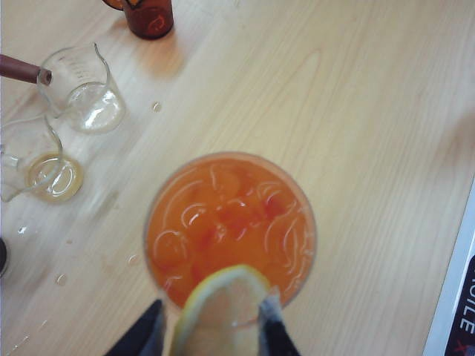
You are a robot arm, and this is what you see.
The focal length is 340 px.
[INFO] gripper centering move for the lemon slice: right 1 mm; down 14 mm
[INFO] depth at the lemon slice: 109 mm
